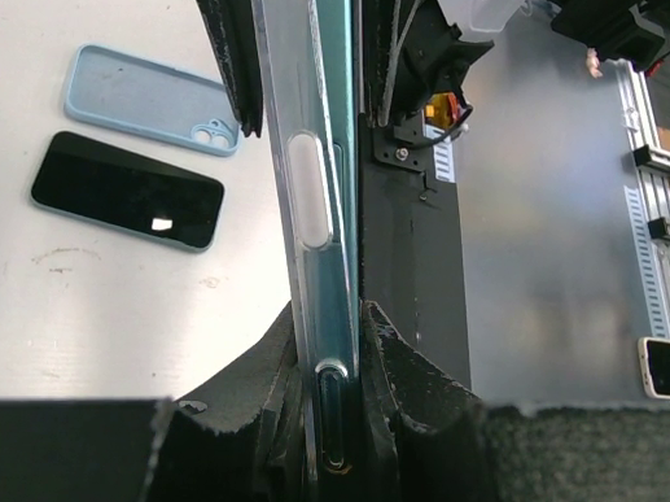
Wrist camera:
Determine whether the black phone is narrower than 31 mm. Yes or no?
no
What's the spatial distance between the black phone near column 128, row 190 and the blue case near column 150, row 100?
90 mm
What's the range from the camera to the blue case?
457 mm
